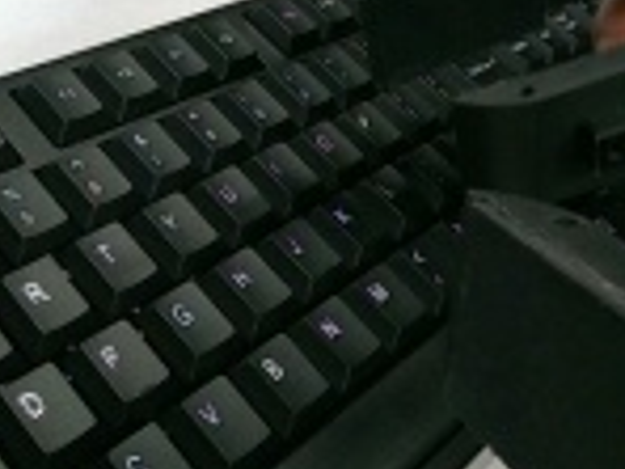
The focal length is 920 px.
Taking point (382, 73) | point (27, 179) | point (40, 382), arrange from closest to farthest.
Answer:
point (40, 382) → point (27, 179) → point (382, 73)

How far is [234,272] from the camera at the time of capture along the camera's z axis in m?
0.192

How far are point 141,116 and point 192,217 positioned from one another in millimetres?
35

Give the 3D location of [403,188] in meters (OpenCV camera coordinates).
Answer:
(0.021, -0.012, 0.238)

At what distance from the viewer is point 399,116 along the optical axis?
258 millimetres

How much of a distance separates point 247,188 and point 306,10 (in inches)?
3.28

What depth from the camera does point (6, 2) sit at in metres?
0.248

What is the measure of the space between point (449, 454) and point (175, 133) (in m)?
0.090

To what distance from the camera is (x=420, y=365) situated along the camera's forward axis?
0.206 metres

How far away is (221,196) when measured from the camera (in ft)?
0.670

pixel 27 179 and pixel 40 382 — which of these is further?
pixel 27 179

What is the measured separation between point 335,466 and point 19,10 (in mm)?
154

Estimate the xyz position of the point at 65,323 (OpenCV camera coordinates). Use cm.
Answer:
(-4.5, 1.7, 16.4)

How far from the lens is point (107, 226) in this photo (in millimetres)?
188

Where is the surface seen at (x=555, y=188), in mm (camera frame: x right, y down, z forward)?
(40, -8, 172)

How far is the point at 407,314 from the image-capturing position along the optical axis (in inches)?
8.27

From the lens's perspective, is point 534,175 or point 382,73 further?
point 382,73

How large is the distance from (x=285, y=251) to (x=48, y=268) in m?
0.055

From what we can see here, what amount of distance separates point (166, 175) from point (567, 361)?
12.5cm

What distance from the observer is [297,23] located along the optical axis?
262mm

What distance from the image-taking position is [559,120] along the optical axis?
16.5 centimetres

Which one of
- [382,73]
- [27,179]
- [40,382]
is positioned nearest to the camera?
[40,382]
